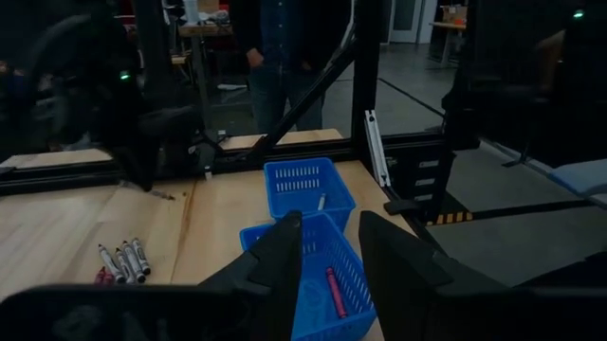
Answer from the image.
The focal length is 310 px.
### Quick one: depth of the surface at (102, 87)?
Approx. 30.5 cm.

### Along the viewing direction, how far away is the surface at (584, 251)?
Approx. 166.1 cm.

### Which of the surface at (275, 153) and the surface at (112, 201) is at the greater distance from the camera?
The surface at (275, 153).

